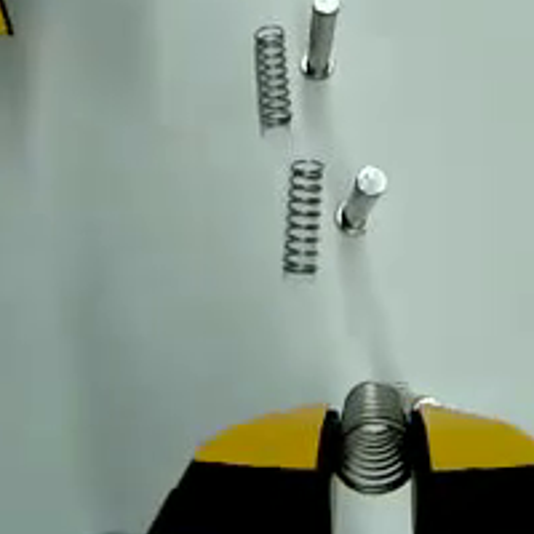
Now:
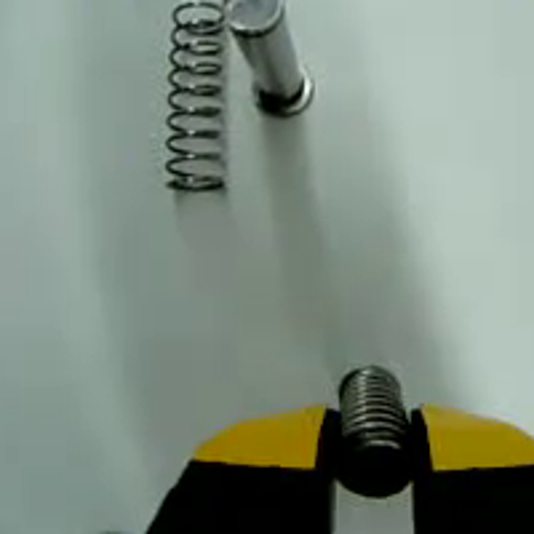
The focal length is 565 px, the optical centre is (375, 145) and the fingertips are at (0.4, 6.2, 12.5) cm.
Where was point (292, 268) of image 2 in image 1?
[353, 321]
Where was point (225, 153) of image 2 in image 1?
[319, 251]
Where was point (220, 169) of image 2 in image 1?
[316, 261]
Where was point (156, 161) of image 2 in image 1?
[277, 254]
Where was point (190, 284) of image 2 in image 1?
[290, 327]
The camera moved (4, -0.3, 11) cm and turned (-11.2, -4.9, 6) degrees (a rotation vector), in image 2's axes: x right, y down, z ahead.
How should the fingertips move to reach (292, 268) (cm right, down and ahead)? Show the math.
In image 1: (353, 321)
Lens distortion: small
Corrected for the turn = (353, 321) rotated by (11.2, 4.9, -6) degrees = (413, 204)
Parallax in x = 413 - 292 = 121 px
Pixels from centre = 413 - 375 = 38 px
Depth = (focal length * move right - pixels from centre * move ahead) / parallax = (565 * 4 - 38 * 11) / 121 = (2260 - 418) / 121 = 1842 / 121 = 15.2 cm
Right of the camera = (x - centre x) * depth / focal length = (292 - 375) * 15.2 / 565 = -2.2 cm
Down from the camera = (y - centre y) * depth / focal length = (268 - 145) * 15.2 / 565 = 3.3 cm
From the fingertips = (right, down, depth) - fingertips = (-2.2, 3.3, 15.2) - (0.4, 6.2, 12.5) = (-2.6, -2.9, 2.7) cm
Between the fingers? no
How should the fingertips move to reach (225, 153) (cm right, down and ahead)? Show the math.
In image 1: (319, 251)
Lens distortion: small
Corrected for the turn = (319, 251) rotated by (11.2, 4.9, -6) degrees = (374, 142)
Parallax in x = 374 - 225 = 149 px
Pixels from centre = 374 - 375 = -1 px
Depth = (focal length * move right - pixels from centre * move ahead) / parallax = (565 * 4 - (-1) * 11) / 149 = (2260 - (-11)) / 149 = 2271 / 149 = 15.2 cm
Right of the camera = (x - centre x) * depth / focal length = (225 - 375) * 15.2 / 565 = -4.0 cm
Down from the camera = (y - centre y) * depth / focal length = (153 - 145) * 15.2 / 565 = 0.2 cm
From the fingertips = (right, down, depth) - fingertips = (-4.0, 0.2, 15.2) - (0.4, 6.2, 12.5) = (-4.4, -6.0, 2.7) cm
Between the fingers? no
